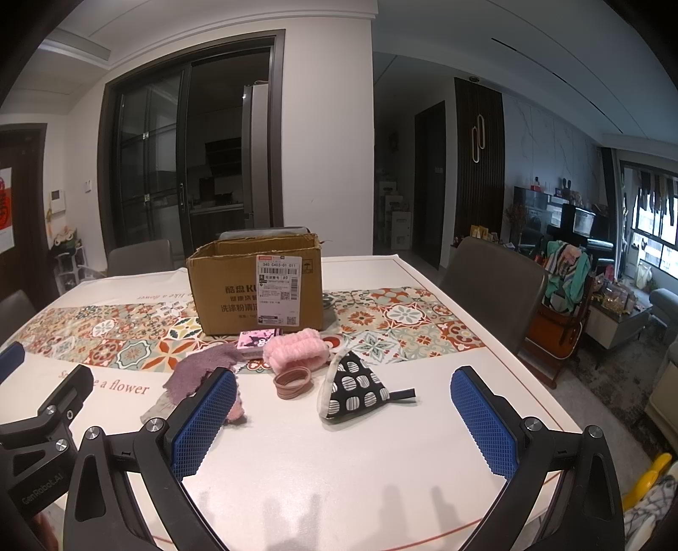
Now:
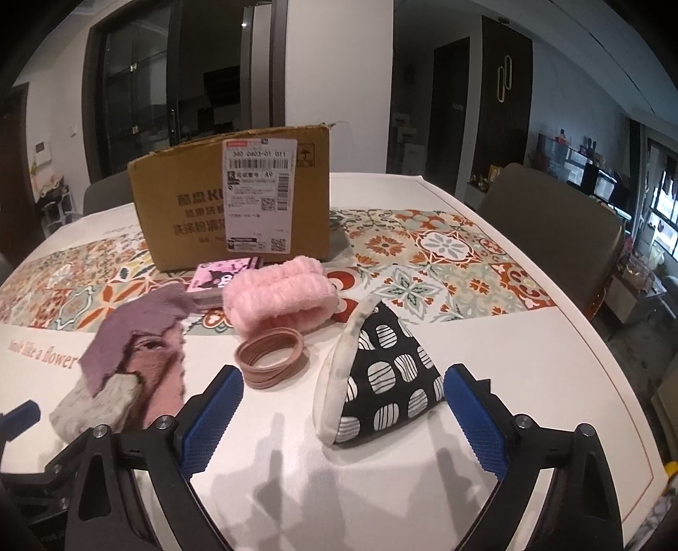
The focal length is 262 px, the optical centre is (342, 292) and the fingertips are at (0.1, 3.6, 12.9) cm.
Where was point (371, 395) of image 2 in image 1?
[344, 391]
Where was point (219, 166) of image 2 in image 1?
[254, 271]
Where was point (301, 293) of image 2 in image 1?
[308, 348]
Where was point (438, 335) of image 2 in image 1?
[389, 369]
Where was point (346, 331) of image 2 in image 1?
[331, 363]
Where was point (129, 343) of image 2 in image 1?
[204, 376]
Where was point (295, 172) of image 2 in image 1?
[301, 276]
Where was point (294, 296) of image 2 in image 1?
[305, 350]
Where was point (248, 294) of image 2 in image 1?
[280, 349]
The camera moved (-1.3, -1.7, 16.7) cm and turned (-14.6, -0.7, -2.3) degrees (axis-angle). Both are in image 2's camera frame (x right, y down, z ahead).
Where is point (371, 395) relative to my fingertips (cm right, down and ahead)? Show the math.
In image 1: (344, 391)
Lens distortion: small
Corrected for the turn = (344, 391) rotated by (14.6, 0.7, 2.3) degrees = (345, 320)
Disparity in y = 320 - 395 = -75 px
Pixels from centre = 320 - 292 = 28 px
Depth = (focal length * move down - pixels from centre * move ahead) / disparity = (262 * (-1.7) - 28 * 16.7) / (-75) = (-445.4 - 467.6) / (-75) = -913 / (-75) = 12.2 cm
Right of the camera: about 1.4 cm
Down from the camera: about 5.1 cm
From the fingertips = (right, down, depth) - fingertips = (1.4, 5.1, 12.2) - (0.1, 3.6, 12.9) = (1.3, 1.5, -0.7) cm
Would the fingertips close on that exact spot? maybe
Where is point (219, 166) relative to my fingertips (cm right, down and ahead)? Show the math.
In image 1: (254, 271)
Lens distortion: too large to triangulate
Depth by eye: about 21.4 cm
Right of the camera: about -12.1 cm
Down from the camera: about -12.3 cm
From the fingertips = (right, down, depth) - fingertips = (-12.1, -12.3, 21.4) - (0.1, 3.6, 12.9) = (-12.2, -15.9, 8.5) cm
Would the fingertips close on that exact spot? no
